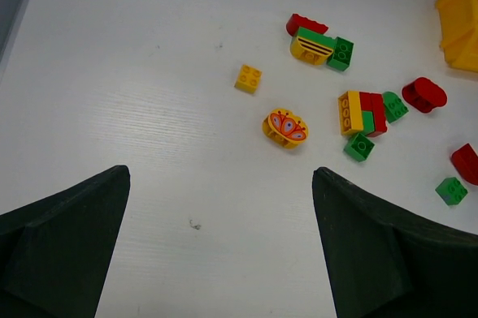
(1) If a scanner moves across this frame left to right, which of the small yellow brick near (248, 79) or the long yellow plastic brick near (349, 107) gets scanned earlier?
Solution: the small yellow brick
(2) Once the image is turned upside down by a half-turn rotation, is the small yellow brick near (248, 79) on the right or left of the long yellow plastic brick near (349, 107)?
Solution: right
